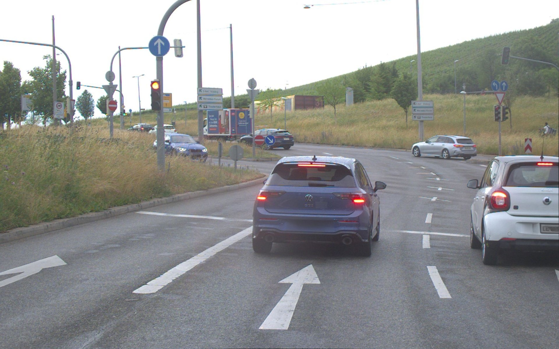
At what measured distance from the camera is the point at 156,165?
25.6 meters

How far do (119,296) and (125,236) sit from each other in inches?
265

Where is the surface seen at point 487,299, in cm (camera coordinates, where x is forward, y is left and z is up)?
(1052, -221, -135)

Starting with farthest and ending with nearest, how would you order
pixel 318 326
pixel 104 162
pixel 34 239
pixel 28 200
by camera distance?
pixel 104 162
pixel 28 200
pixel 34 239
pixel 318 326

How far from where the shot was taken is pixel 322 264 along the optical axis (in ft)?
44.9

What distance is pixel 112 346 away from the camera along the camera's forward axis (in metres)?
7.88

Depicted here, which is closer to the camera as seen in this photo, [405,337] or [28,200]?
[405,337]

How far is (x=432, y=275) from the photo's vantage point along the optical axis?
12676mm

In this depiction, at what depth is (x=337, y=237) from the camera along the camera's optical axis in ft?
45.6

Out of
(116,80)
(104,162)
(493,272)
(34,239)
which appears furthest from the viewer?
(116,80)

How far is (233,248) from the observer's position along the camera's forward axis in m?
15.4

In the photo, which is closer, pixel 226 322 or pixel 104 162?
pixel 226 322

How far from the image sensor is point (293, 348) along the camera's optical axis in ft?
25.7

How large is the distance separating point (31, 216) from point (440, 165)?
3505 cm

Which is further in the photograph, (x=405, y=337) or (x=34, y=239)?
(x=34, y=239)

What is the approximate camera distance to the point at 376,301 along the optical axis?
10.4 m

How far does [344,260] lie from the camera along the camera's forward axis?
14254 mm

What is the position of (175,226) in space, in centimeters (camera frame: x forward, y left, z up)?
(1878, 192, -105)

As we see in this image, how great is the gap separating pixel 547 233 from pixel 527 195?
0.59 metres

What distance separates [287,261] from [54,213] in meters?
5.87

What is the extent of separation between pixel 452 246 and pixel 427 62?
61172mm

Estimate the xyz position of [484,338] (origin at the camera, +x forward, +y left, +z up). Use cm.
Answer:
(828, -171, -139)

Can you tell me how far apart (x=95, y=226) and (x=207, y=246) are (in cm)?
378
